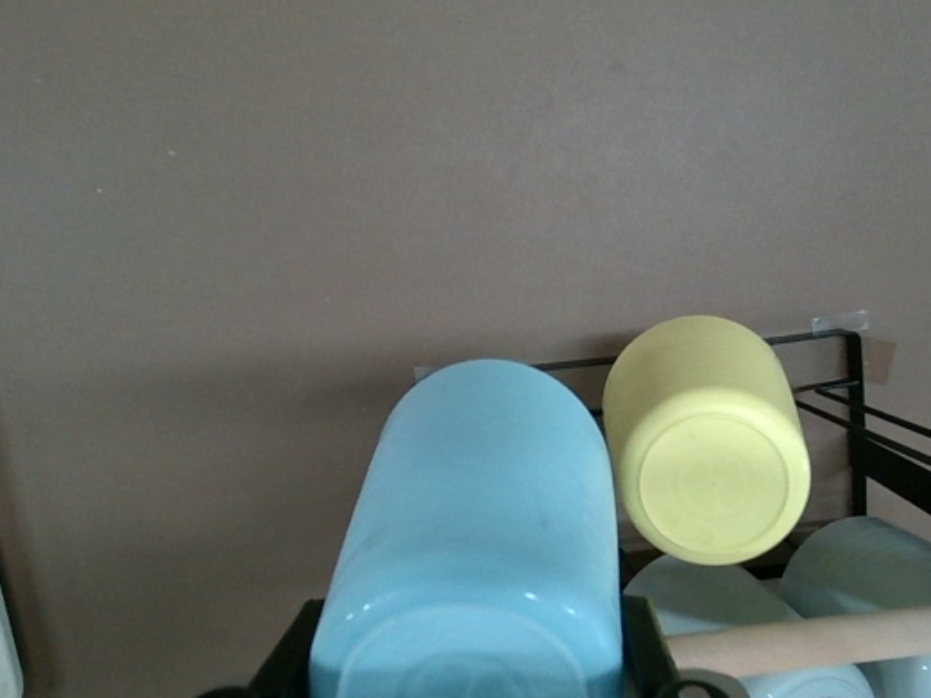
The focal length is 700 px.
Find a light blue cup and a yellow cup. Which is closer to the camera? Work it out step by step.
Light blue cup: at (468, 648), depth: about 11.8 cm
Yellow cup: at (702, 421), depth: about 20.2 cm
Compare the depths: 11.8 < 20.2
Answer: light blue cup
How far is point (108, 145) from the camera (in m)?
0.330
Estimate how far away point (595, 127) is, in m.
0.342
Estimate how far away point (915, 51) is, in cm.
34.4
